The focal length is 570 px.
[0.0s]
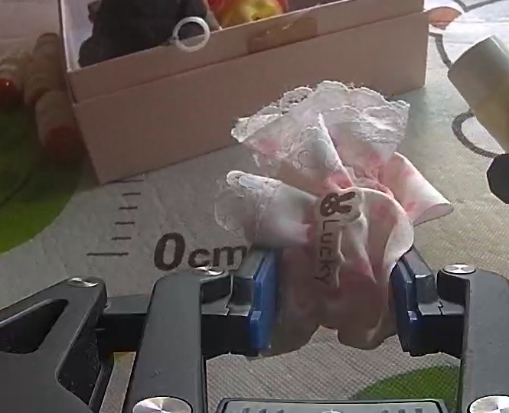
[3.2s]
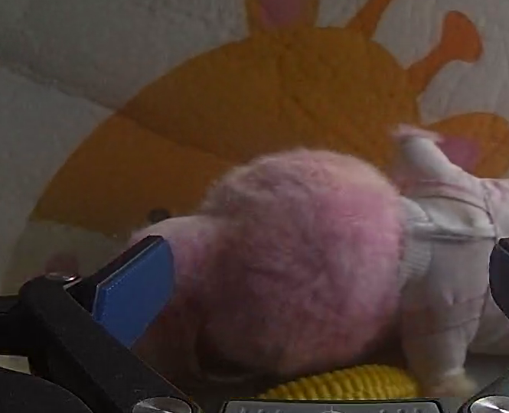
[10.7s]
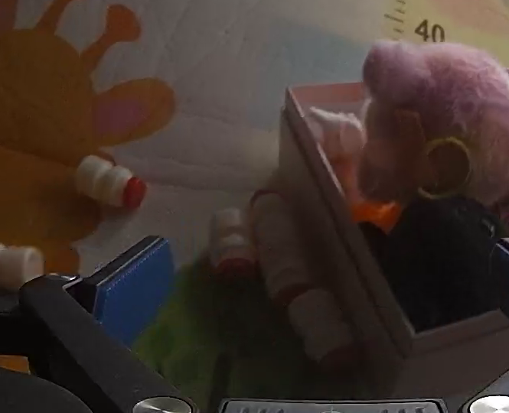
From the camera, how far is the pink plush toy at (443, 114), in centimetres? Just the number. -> 24.6
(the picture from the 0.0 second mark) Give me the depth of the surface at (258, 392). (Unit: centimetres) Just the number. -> 20.4
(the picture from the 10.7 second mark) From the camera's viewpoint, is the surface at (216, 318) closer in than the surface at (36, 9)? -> Yes.
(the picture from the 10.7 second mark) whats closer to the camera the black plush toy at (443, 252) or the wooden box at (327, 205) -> black plush toy
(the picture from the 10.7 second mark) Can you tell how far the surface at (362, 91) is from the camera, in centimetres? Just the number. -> 37.2
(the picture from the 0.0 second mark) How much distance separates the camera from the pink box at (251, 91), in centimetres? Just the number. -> 29.2
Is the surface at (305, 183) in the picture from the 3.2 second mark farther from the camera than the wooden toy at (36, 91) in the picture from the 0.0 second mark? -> No.
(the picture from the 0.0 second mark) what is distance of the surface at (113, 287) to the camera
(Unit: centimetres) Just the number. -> 24.9
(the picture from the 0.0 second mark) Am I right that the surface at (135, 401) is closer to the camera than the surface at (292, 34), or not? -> Yes.
